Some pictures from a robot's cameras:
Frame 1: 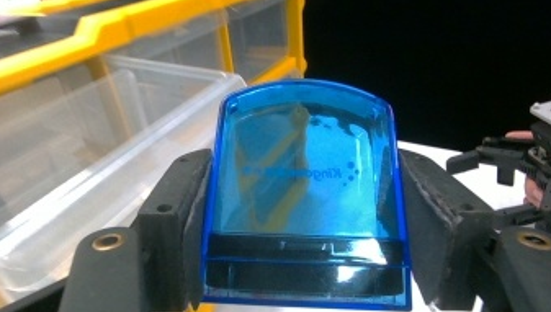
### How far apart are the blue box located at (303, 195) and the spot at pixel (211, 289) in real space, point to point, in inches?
About 1.2 in apart.

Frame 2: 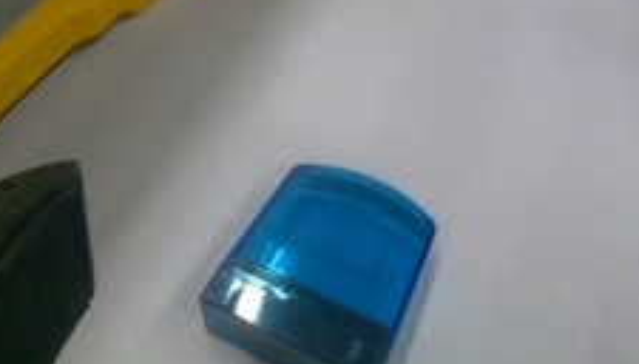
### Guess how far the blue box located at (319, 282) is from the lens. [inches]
6.6 in.

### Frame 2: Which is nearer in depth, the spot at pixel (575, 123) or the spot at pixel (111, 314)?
That's the spot at pixel (111, 314).

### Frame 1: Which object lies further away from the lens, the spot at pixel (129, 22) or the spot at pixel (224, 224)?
The spot at pixel (129, 22) is the more distant one.

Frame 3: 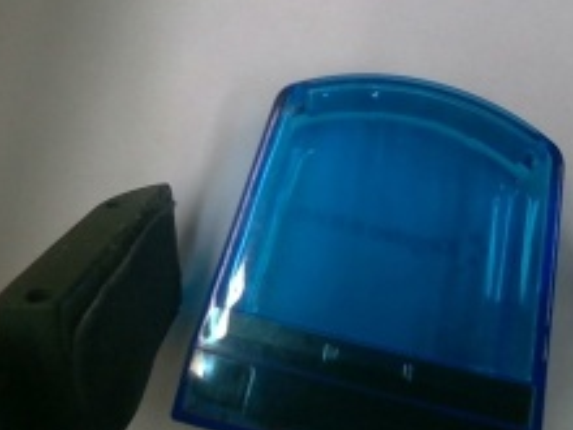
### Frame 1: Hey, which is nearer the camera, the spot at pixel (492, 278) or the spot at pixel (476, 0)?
That's the spot at pixel (492, 278).

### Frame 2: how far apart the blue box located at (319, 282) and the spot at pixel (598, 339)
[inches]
Looks like 3.5 in.

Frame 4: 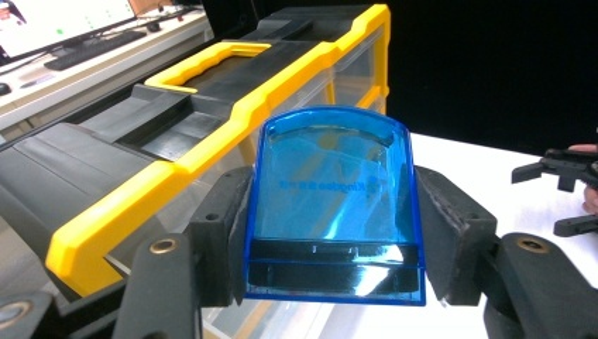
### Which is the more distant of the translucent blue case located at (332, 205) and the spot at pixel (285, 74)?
The spot at pixel (285, 74) lies farther out.

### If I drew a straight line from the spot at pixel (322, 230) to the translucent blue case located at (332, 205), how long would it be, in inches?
The distance is about 0.3 in.

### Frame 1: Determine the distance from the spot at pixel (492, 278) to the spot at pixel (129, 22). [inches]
I'd say 8.6 in.

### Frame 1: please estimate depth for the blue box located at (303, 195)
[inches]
About 3.4 in.

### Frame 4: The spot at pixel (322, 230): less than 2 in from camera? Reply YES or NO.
NO.

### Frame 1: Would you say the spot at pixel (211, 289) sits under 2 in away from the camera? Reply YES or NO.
NO.

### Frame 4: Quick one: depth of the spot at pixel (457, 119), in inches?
Around 33.8 in.

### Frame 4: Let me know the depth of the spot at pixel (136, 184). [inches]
6.4 in or so.

